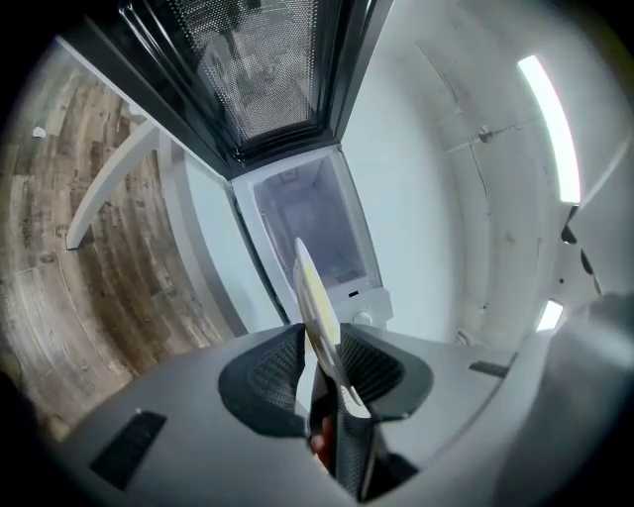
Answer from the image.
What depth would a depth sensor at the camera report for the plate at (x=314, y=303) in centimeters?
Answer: 11.0
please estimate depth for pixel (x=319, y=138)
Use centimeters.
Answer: 22.7
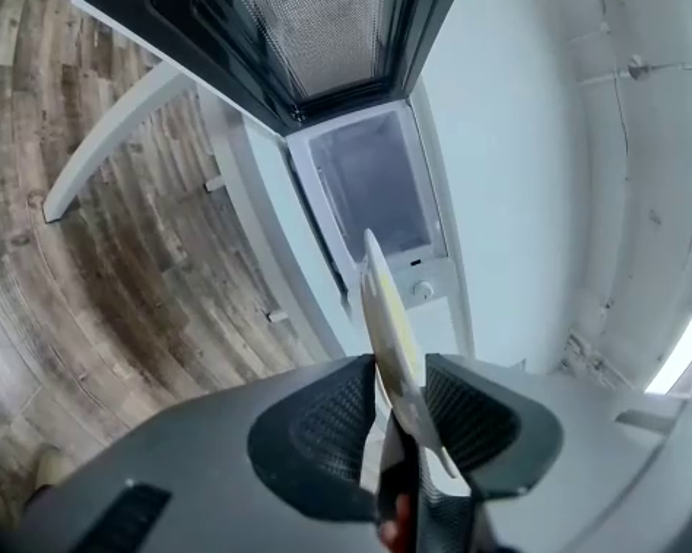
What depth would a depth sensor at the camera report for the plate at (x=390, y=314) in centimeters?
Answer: 11.2
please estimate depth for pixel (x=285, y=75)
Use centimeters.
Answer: 19.4
